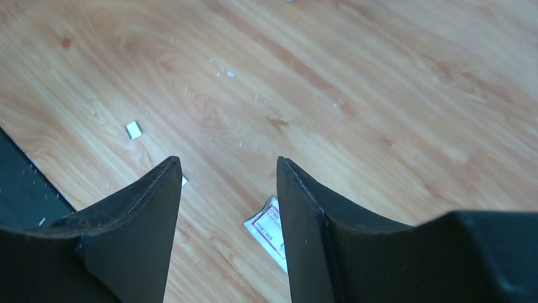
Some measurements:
Quick one: depth of the tiny white chip at (133, 129)?
A. 0.097 meters
B. 0.328 meters
C. 0.178 meters
B. 0.328 meters
What lateral correction lines the TCP up with the tiny white chip at (133, 129)?
A. 0.096 meters to the left
B. 0.096 meters to the right
A. 0.096 meters to the left
